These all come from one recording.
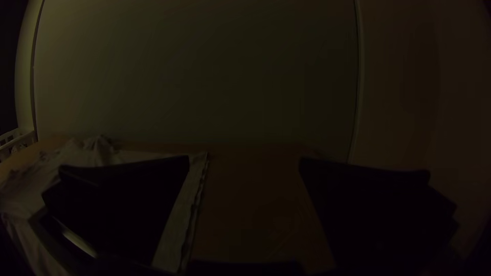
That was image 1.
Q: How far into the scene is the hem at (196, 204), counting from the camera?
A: 0.272 metres.
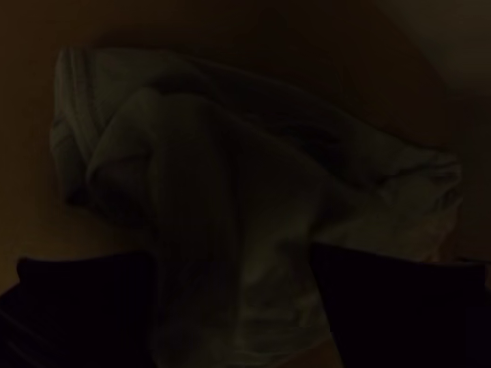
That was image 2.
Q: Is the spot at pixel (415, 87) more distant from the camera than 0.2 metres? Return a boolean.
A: True
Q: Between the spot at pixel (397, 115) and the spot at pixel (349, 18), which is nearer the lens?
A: The spot at pixel (349, 18).
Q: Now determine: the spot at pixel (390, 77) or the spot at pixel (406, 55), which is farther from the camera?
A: The spot at pixel (406, 55).
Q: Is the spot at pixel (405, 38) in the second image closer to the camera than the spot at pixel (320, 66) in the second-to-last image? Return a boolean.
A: True
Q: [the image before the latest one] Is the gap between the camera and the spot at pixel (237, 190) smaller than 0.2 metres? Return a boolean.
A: False
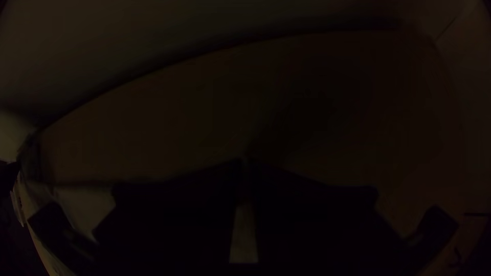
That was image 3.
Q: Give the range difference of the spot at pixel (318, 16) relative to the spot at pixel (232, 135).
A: 0.030 metres.
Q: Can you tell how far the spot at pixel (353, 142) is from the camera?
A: 0.110 metres.
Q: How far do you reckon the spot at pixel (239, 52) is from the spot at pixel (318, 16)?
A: 0.099 metres.
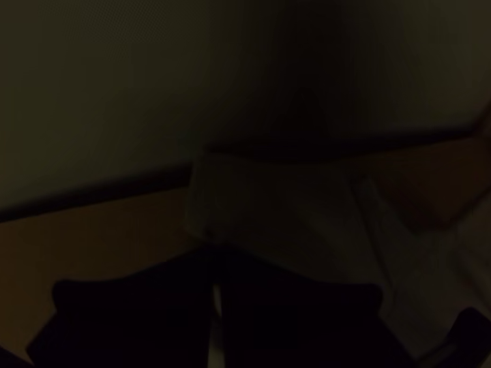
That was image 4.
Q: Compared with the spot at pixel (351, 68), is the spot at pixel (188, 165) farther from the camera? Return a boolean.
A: True
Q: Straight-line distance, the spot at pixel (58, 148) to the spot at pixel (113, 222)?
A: 0.068 metres.
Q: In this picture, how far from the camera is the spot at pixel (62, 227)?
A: 0.137 metres.
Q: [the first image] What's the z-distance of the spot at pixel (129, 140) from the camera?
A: 0.566 metres.
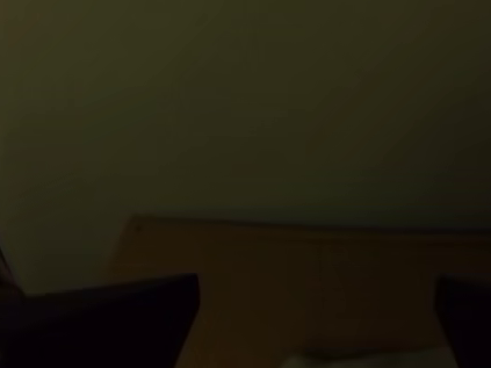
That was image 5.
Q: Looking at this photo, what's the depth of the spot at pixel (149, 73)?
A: 0.502 metres.
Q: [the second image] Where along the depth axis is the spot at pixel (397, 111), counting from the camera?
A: 0.218 metres.
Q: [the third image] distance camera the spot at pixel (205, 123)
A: 0.122 metres.
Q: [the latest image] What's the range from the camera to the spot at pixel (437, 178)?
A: 0.552 metres.
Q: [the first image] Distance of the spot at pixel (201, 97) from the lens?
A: 0.565 metres.
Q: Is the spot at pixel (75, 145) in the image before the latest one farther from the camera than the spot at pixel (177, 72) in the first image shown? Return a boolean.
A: False
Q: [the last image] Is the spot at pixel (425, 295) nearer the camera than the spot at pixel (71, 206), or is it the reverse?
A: The spot at pixel (425, 295).
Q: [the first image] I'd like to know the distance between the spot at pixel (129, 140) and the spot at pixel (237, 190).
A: 0.491 metres.
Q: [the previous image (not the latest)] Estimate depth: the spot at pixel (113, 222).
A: 0.145 metres.
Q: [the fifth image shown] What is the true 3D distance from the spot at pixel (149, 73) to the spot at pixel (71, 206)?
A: 0.303 metres.
